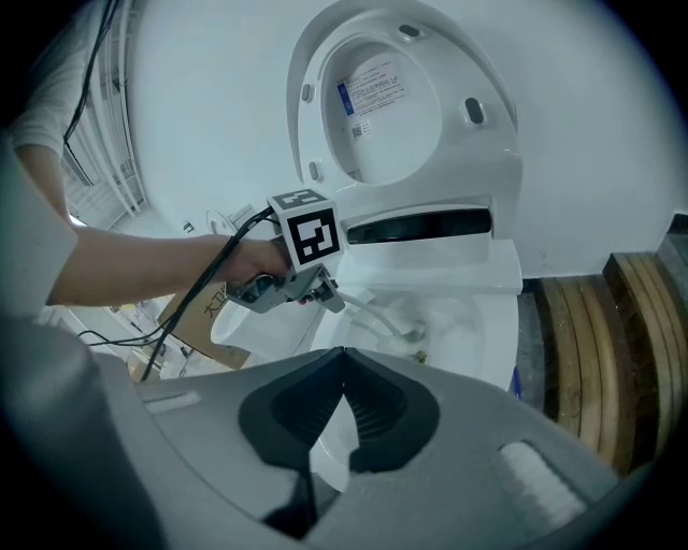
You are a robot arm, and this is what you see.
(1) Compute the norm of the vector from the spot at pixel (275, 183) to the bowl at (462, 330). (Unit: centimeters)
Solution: About 78 cm.
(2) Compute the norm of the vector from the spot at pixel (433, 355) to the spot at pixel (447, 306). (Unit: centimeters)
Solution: About 14 cm.
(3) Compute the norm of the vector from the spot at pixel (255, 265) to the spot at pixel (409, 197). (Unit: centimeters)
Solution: About 25 cm.
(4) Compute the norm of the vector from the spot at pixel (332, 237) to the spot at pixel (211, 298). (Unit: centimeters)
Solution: About 100 cm.
